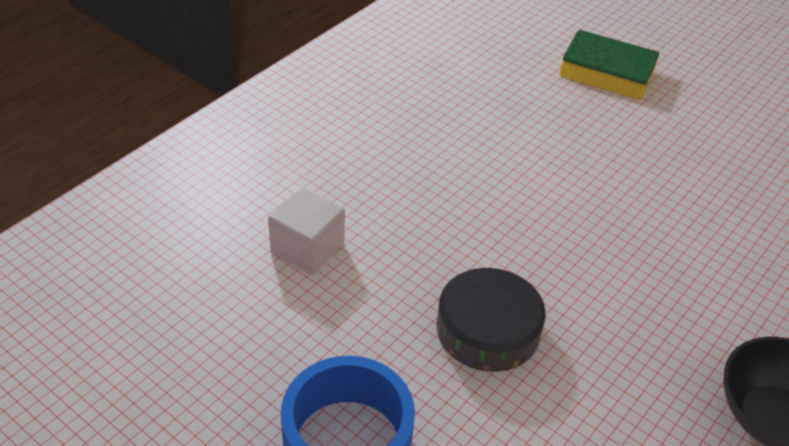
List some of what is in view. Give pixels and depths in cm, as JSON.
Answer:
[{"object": "cube", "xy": [307, 230], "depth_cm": 75.6}, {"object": "sponge", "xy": [608, 64], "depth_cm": 97.1}]

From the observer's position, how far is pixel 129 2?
2110mm

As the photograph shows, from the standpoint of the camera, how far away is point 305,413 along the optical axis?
677 mm

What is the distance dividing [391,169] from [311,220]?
14.3 centimetres

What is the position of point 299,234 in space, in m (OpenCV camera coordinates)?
(-0.078, 0.010, 0.755)

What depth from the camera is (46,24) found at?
2.245 m

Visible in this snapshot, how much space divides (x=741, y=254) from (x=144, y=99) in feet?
5.065

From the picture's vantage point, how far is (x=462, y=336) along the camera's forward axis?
2.308 ft

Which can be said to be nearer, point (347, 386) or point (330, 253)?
point (347, 386)

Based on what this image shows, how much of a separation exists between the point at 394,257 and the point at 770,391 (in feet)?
1.056

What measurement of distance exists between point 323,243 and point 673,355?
0.985 ft

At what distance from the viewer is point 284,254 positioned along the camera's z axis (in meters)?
0.786

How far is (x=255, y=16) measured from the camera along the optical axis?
2.312m

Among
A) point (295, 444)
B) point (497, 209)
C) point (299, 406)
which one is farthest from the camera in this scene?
point (497, 209)

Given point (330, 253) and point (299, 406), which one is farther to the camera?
point (330, 253)

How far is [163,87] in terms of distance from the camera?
2.094 meters

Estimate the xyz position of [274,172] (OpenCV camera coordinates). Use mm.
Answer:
(-114, -48, 871)

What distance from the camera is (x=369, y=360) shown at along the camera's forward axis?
0.666 m
